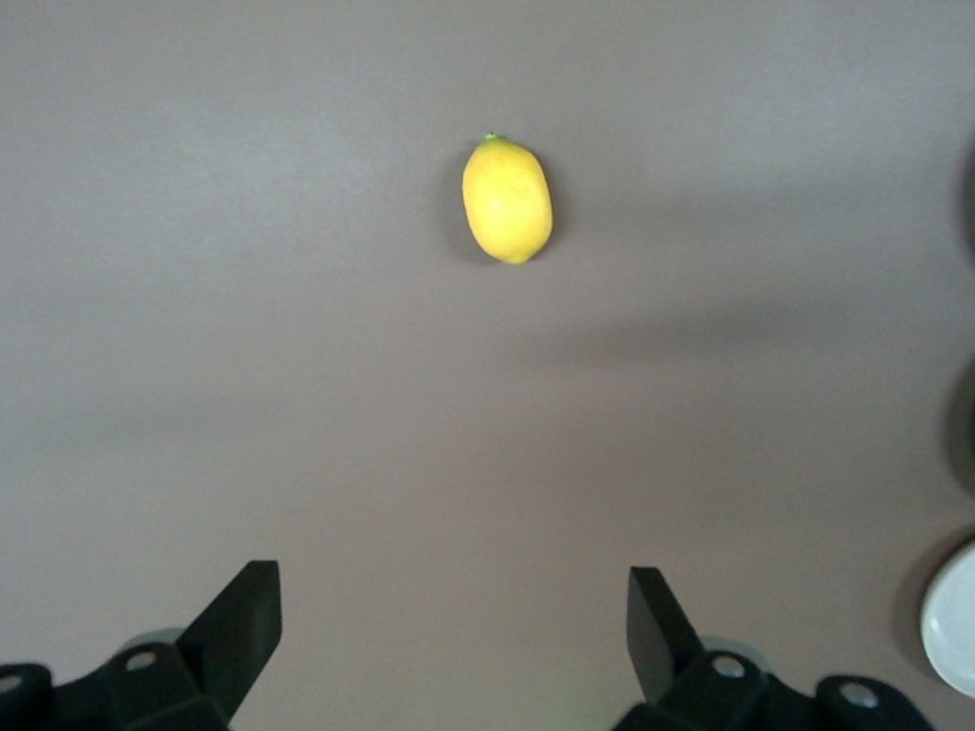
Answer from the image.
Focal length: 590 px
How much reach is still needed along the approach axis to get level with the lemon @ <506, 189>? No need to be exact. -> 26 cm
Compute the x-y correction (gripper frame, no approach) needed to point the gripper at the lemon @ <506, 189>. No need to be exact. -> 2 cm to the right, 17 cm up
